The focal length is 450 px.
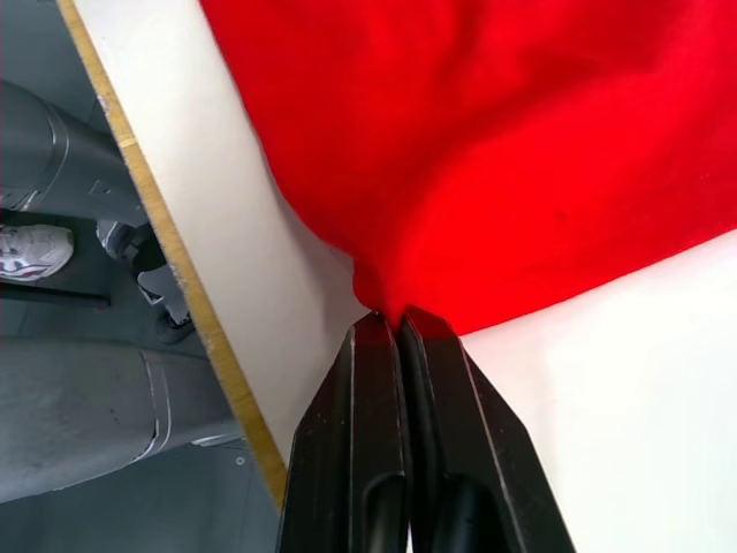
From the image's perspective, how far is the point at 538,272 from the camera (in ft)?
0.383

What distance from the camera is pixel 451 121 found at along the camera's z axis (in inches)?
5.15

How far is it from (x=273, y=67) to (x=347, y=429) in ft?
0.398

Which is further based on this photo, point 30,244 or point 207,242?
point 30,244

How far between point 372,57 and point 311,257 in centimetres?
6.7

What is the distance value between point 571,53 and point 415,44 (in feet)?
0.158

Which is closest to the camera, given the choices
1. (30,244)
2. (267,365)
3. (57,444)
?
(267,365)

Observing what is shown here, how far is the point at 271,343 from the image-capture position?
4.63 inches

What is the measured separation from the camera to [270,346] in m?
0.117

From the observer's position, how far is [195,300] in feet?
0.404

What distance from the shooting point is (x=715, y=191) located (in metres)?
0.127

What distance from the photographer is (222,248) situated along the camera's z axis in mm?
129

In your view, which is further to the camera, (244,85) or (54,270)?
(54,270)

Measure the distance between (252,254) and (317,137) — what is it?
4.0cm

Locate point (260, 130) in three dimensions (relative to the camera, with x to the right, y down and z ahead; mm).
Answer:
(-33, -44, 138)

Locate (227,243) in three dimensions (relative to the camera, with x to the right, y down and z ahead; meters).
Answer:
(-0.040, -0.009, 0.129)

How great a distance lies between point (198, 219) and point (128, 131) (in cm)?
4.1

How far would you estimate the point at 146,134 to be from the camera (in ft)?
0.466

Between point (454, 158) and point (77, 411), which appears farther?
point (77, 411)

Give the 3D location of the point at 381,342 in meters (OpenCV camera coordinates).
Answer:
(0.002, 0.012, 0.077)

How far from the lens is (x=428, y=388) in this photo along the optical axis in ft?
0.216

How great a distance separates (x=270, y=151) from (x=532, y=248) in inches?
3.16

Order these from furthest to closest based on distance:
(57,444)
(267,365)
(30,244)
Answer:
(30,244) → (57,444) → (267,365)
